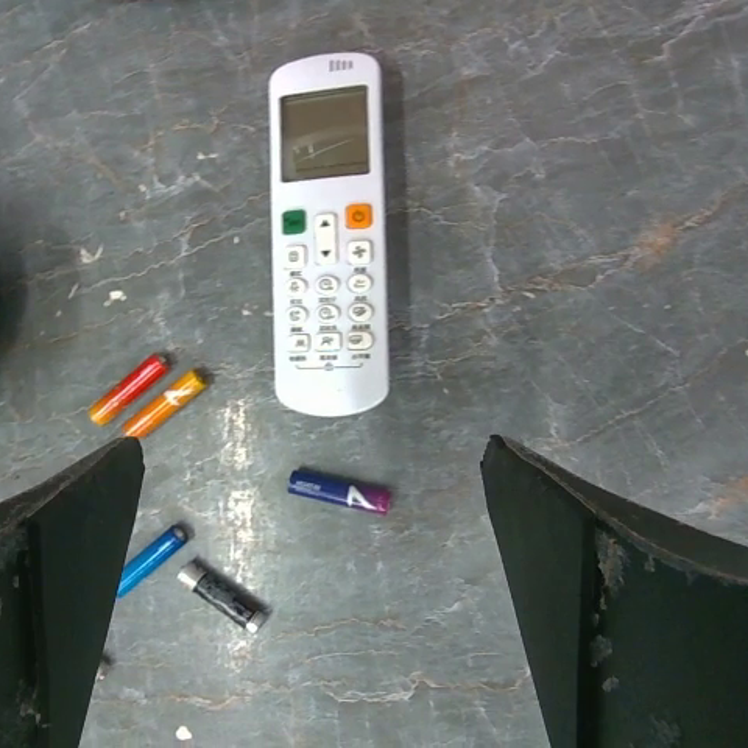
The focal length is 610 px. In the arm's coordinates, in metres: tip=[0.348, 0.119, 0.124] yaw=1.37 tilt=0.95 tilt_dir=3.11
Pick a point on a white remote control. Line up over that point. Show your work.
White remote control: pixel (326, 234)
Spot straight below the gripper: (371, 428)
Gap right in the picture ≈ -0.014 m
Gap up in the picture ≈ 0.078 m
Picture right, in the arm's axes = (cos(yaw), sin(yaw)) = (cos(1.37), sin(1.37)) = (0.199, 0.980)
Picture up, in the arm's axes = (-sin(yaw), cos(yaw)) = (-0.980, 0.199)
Move = gap right * picture right + gap up * picture up = -0.014 * (0.199, 0.980) + 0.078 * (-0.980, 0.199) = (-0.079, 0.002) m
Target = tip + move = (0.348, 0.119) + (-0.079, 0.002) = (0.269, 0.121) m
Length of the move = sqrt((-0.079)^2 + 0.002^2) = 0.079 m
Already lined up (within 0.02 m)? 0.079 >= 0.02, so no
